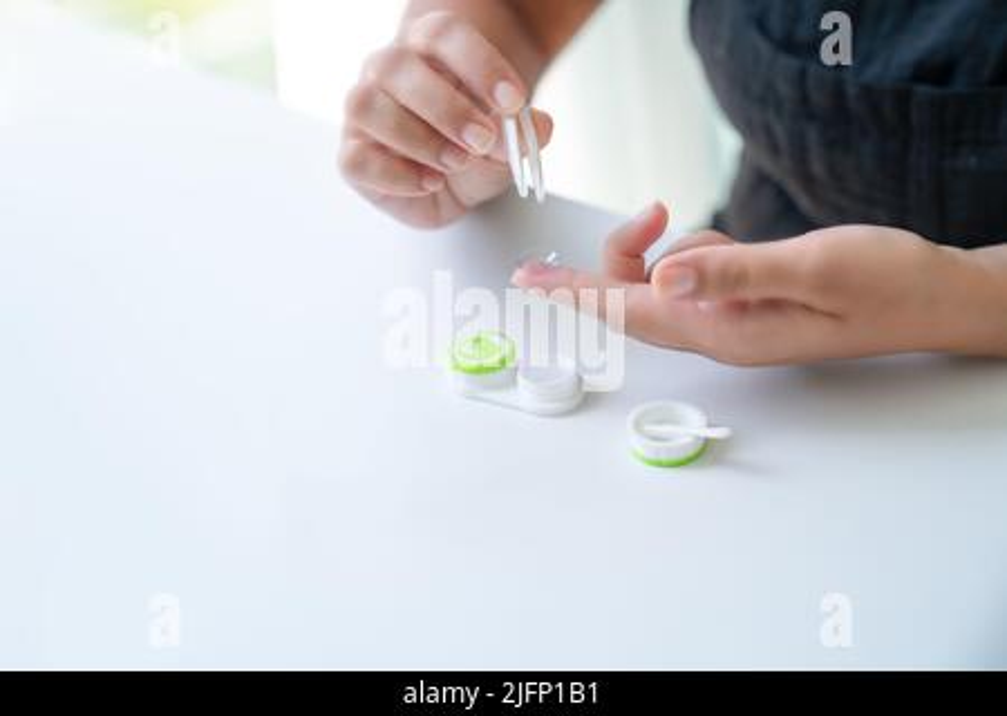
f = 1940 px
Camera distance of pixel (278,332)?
830 mm

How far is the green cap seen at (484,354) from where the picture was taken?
797 mm

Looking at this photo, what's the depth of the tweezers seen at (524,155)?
834 mm

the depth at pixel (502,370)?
791 mm

